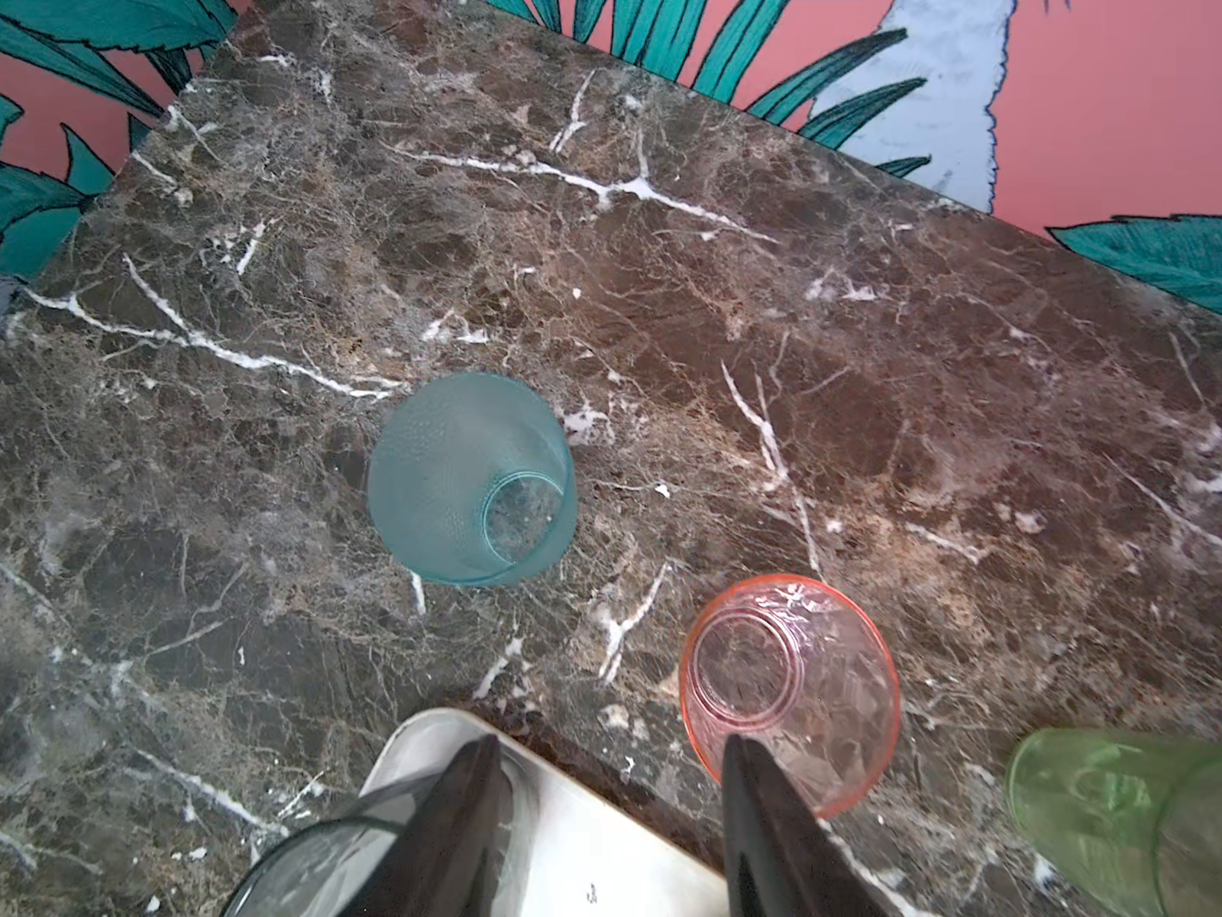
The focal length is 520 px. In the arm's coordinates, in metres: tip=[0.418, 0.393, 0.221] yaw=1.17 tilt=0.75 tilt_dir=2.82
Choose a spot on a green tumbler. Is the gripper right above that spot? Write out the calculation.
Green tumbler: pixel (1186, 829)
Spot straight below the gripper: (627, 677)
Offset right in the image ≈ 0.200 m
Offset up in the image ≈ -0.042 m
Image right, in the arm's axes = (cos(yaw), sin(yaw)) = (cos(1.17), sin(1.17)) = (0.390, 0.921)
Image up, in the arm's axes = (-sin(yaw), cos(yaw)) = (-0.921, 0.390)
Move = offset right × image right + offset up × image up = 0.200 × (0.390, 0.921) + (-0.042) × (-0.921, 0.390) = (0.117, 0.168) m
Goal = tip + move = (0.418, 0.393) + (0.117, 0.168) = (0.535, 0.561) m
Length of the move = √(0.117² + 0.168²) = 0.205 m
Lined up (within 0.02 m)? 0.205 ≥ 0.02, so no
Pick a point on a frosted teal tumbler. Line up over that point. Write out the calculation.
Frosted teal tumbler: pixel (473, 494)
Spot straight below the gripper: (627, 677)
Offset right in the image ≈ -0.056 m
Offset up in the image ≈ 0.070 m
Image right, in the arm's axes = (cos(yaw), sin(yaw)) = (cos(1.17), sin(1.17)) = (0.390, 0.921)
Image up, in the arm's axes = (-sin(yaw), cos(yaw)) = (-0.921, 0.390)
Move = offset right × image right + offset up × image up = -0.056 × (0.390, 0.921) + 0.070 × (-0.921, 0.390) = (-0.086, -0.024) m
Goal = tip + move = (0.418, 0.393) + (-0.086, -0.024) = (0.332, 0.369) m
Length of the move = √((-0.086)² + (-0.024)²) = 0.089 m
Already lined up (within 0.02 m)? 0.089 ≥ 0.02, so no
